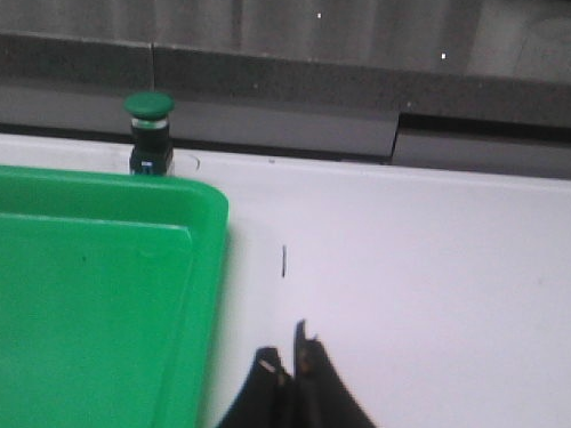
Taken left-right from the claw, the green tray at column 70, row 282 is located 13.8 centimeters to the left.
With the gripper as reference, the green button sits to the left.
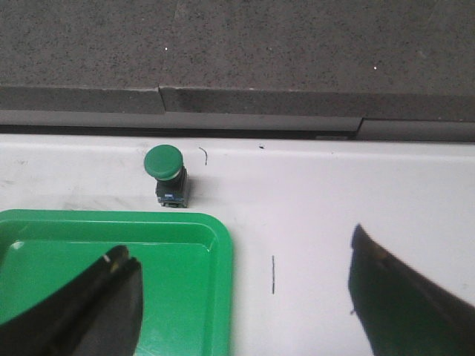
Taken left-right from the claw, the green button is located 7.3 centimeters to the left.
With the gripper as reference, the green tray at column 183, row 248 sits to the left.
